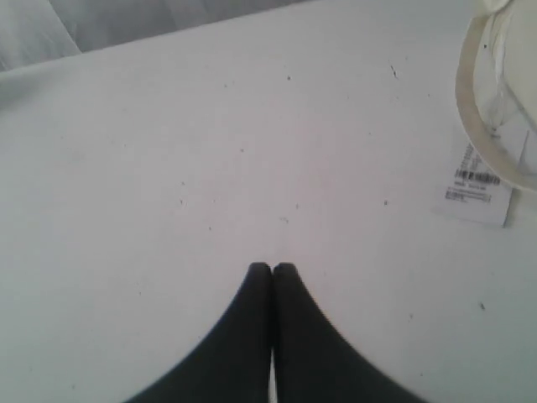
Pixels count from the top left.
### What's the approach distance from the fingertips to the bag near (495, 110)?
0.210 m

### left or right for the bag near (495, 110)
right

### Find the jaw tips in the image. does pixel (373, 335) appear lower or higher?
lower

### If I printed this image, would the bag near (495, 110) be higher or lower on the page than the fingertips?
higher

